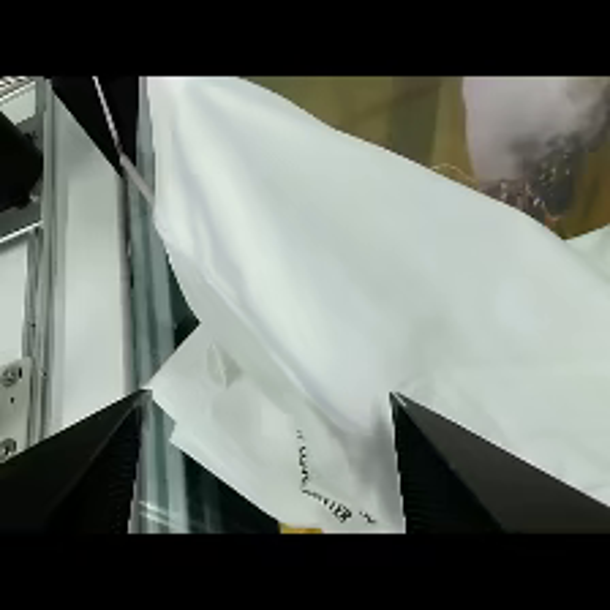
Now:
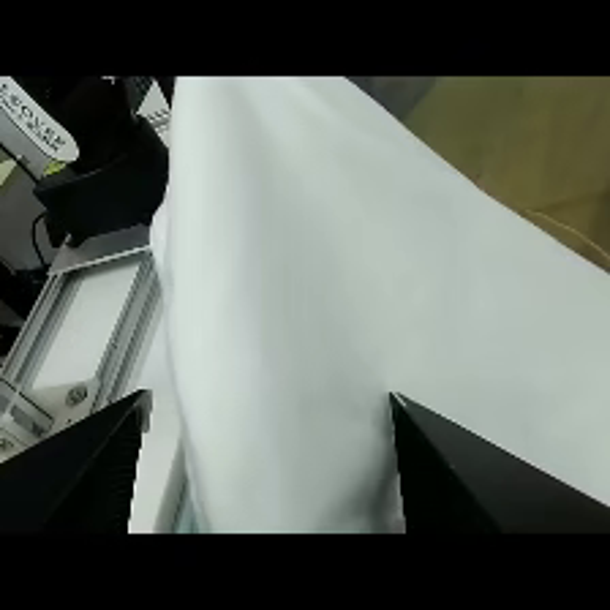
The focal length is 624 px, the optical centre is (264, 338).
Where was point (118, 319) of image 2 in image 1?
[26, 299]
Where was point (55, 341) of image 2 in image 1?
out of view
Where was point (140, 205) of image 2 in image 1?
[11, 187]
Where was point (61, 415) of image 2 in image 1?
[3, 397]
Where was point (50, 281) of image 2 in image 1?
out of view
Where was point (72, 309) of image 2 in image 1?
out of view
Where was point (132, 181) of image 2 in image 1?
[0, 164]
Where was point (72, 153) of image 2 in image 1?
out of view
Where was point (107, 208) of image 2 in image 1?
out of view
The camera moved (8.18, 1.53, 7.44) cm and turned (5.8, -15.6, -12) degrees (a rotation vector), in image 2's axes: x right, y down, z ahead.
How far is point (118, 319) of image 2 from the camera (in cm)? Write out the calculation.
Same point in image 1: (26, 299)
Lens distortion: small
Without the rotation = (26, 299) rotated by (-5.8, 15.6, 12) degrees = (212, 334)
Shift in x = 212 - 118 = 94 px
Pixels from centre = 212 - 264 = -52 px
Depth = (focal length * move right - pixels from centre * move ahead) / shift = (624 * 8.18 - (-52) * 7.44) / 94 = (5104.32 - (-386.88)) / 94 = 5491.2 / 94 = 58.4 cm
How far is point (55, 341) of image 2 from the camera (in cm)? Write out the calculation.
Same point in image 1: out of view, so can't triangulate
Depth by eye: about 63.5 cm
